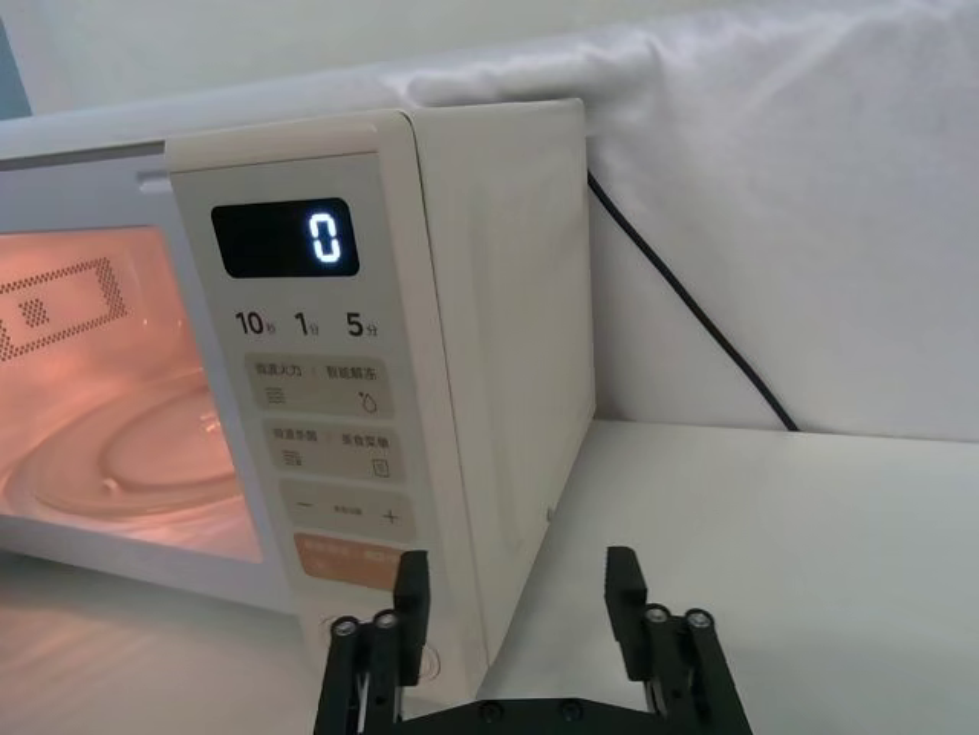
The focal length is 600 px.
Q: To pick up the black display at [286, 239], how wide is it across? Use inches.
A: ~0.9 in.
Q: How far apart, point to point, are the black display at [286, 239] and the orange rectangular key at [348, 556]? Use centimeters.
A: ~12.7 cm.
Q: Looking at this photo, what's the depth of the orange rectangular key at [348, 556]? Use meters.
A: ~0.241 m.
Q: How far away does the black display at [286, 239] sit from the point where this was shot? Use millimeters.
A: ~190 mm.
